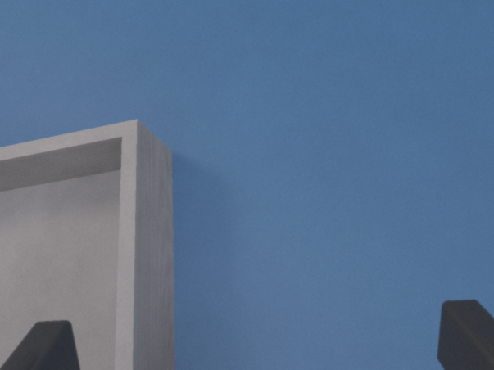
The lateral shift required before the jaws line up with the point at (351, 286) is 4.1 centimeters right.
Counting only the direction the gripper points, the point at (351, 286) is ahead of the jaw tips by 5.3 centimeters.
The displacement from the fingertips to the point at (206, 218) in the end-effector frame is 2.2 centimeters left, 0.2 centimeters up and 8.6 centimeters forward.
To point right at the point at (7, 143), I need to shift 14.5 centimeters left and 2.7 centimeters up.
